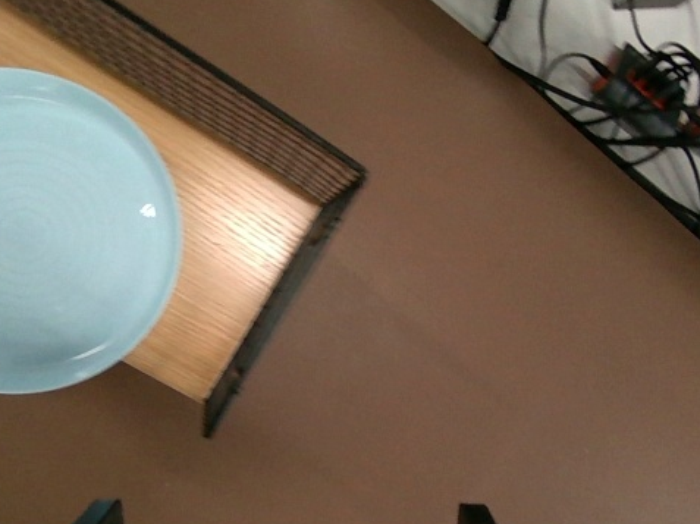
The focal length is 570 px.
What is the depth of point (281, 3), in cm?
52.2
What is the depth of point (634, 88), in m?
0.59
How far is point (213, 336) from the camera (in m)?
0.37
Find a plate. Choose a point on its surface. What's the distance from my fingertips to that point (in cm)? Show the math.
Where the fingertips would meet: pixel (296, 518), depth ≈ 16.4 cm
Plate: pixel (22, 232), depth ≈ 33.3 cm
Forward = object depth - fingertip depth = 33.3 - 16.4 = 16.9 cm
Right of the fingertips ≈ -17.3 cm
Down from the fingertips ≈ -10.7 cm
Straight-line distance = sqrt(forward^2 + right^2 + down^2) = sqrt(16.9^2 + (-17.3)^2 + (-10.7)^2) = 26.4 cm
